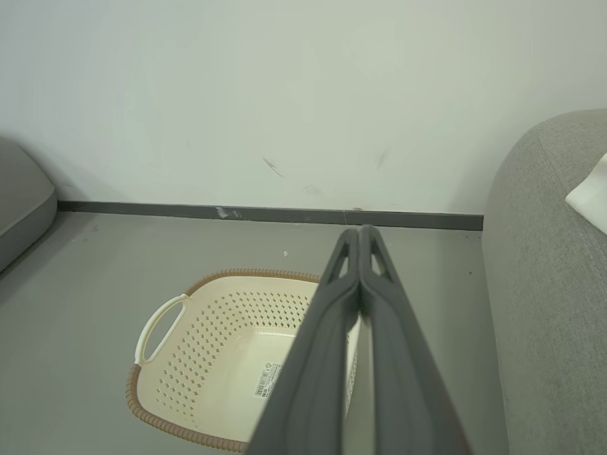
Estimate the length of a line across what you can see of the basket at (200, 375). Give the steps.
Physical size ~ 23.5 cm
Edge pixels: (174, 435), (247, 269)
Size in the image = sqrt((247 - 174)**2 + (435 - 269)**2) = 181 px
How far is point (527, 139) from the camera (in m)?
0.394
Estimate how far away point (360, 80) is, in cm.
52.9
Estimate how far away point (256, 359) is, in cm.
54.2
